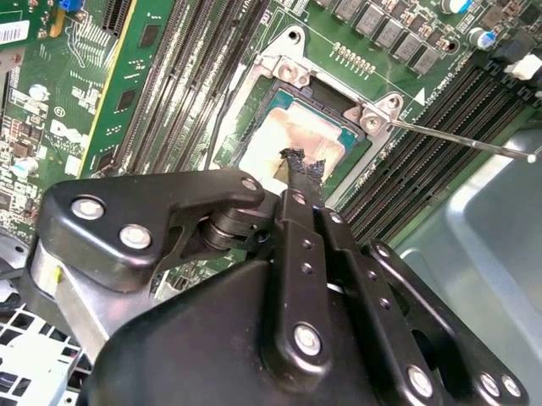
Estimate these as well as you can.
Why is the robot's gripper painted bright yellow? The gripper isn't yellow; it's mostly black with silvery screws.
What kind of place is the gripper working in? Inside an open computer or server case
Measure the cpu at (284, 136) to pixel (218, 199), straight line. In cm, please. Use a full sentence. The segment joining the cpu at (284, 136) and pixel (218, 199) has a length of 7.2 centimeters.
Checking: how far is pixel (393, 155) from my camera right now, in cm? Use a full sentence. Pixel (393, 155) sits 17.2 centimeters from the camera.
The cpu at (284, 136) is further than the thin locking lever at (457, 139) by how much, in cm? Use a full sentence. The distance from the camera to the cpu at (284, 136) exceeds that to the thin locking lever at (457, 139) by 4.3 centimeters.
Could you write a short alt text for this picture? A black robotic gripper reaches toward a processor in its socket on a green circuit board.
